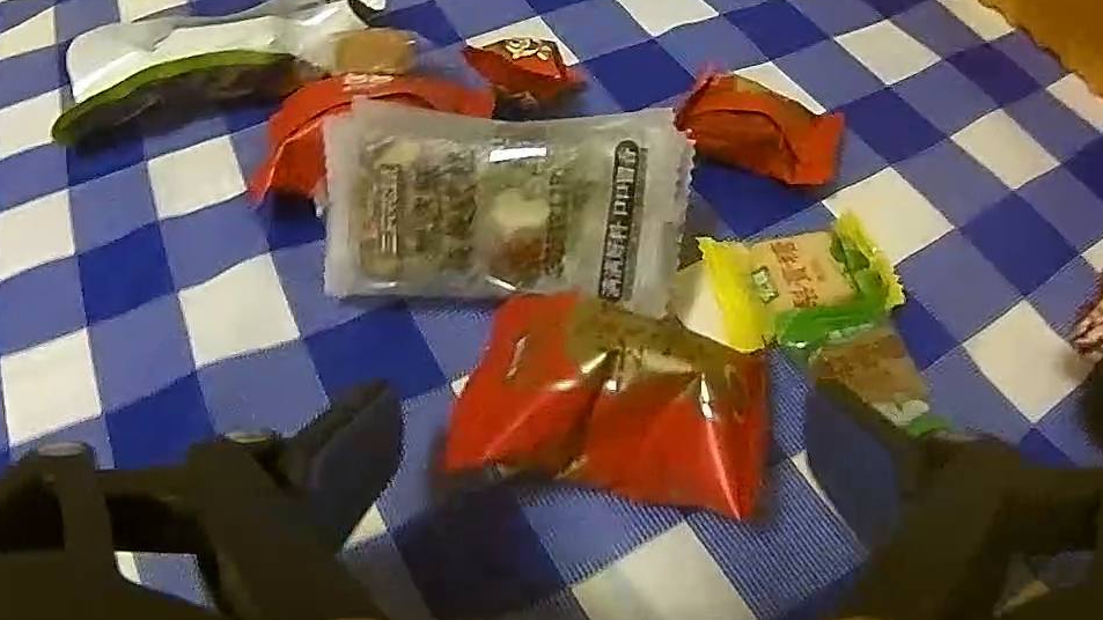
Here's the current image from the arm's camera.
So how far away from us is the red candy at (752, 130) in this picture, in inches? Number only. 9.0
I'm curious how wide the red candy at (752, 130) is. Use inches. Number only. 0.9
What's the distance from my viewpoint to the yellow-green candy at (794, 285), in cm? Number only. 19.7
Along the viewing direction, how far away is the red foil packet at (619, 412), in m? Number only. 0.157
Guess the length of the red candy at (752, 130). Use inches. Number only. 1.8
